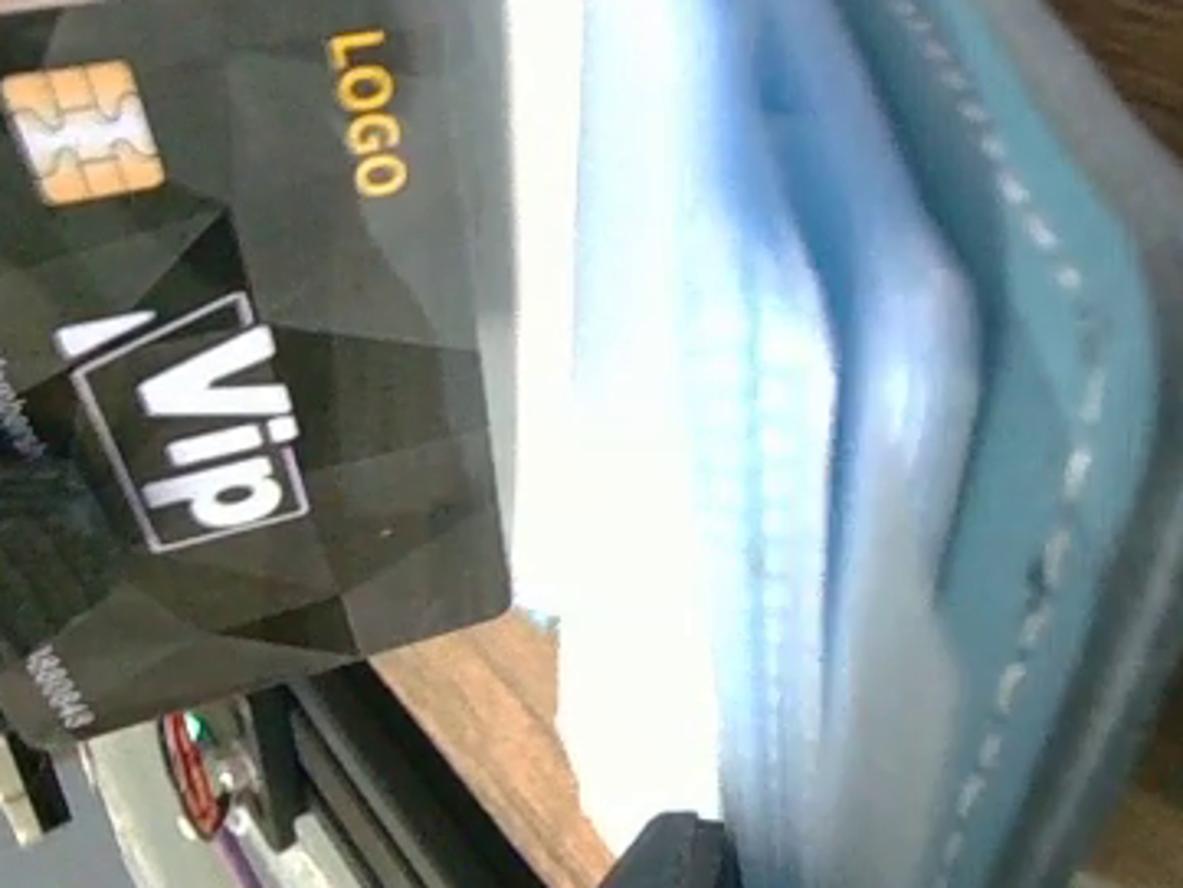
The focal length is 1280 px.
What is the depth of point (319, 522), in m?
0.130
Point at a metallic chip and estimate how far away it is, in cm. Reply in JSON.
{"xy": [77, 132], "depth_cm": 9.7}
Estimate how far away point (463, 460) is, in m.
0.132
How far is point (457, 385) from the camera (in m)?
0.126
